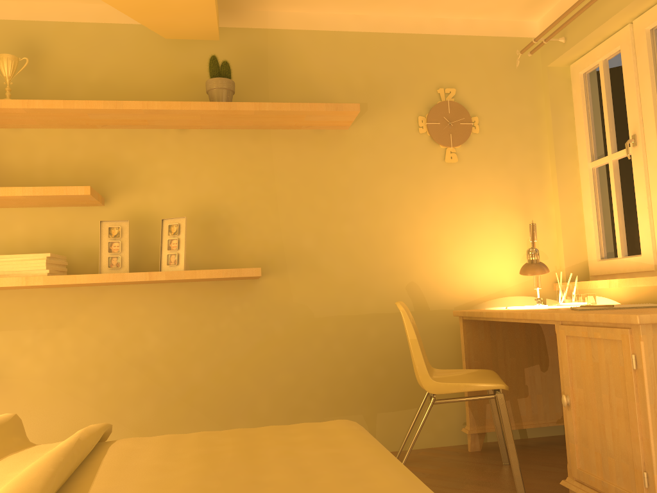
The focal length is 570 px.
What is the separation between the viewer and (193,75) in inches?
119

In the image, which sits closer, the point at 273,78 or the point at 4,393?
the point at 4,393

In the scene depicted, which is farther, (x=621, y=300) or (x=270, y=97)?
(x=270, y=97)

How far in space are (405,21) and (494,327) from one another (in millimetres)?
1782

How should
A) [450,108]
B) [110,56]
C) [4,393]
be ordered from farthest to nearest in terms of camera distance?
[450,108], [110,56], [4,393]

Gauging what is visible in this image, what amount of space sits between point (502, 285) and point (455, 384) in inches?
42.1

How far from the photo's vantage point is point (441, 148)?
10.5 ft

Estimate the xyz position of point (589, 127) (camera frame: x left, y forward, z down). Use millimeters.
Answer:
(-1466, 3197, -669)

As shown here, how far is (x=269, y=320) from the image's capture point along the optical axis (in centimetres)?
295

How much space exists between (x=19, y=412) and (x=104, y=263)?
2.69 ft

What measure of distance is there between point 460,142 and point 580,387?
5.42 feet

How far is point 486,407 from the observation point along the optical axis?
2926 mm

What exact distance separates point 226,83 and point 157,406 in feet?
5.35

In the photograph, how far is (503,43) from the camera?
11.0 feet

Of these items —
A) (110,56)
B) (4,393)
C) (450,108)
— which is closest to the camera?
(4,393)

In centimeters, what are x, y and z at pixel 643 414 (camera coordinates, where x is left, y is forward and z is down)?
(-92, 167, 49)

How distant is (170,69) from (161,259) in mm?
1032

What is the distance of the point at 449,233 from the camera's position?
10.4 ft

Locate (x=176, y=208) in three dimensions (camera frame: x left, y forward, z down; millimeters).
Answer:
(784, 2927, -196)

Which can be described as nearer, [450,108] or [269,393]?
[269,393]

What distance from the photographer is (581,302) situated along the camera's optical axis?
2.83 meters

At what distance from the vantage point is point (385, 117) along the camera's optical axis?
3.17 metres

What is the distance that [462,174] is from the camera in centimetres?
322
